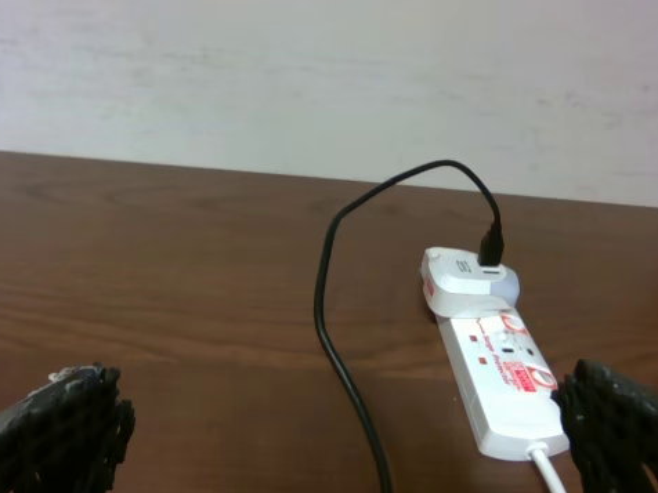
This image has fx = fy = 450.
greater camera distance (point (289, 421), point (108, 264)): Point (108, 264)
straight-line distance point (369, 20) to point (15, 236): 44.3 cm
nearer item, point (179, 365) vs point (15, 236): Point (179, 365)
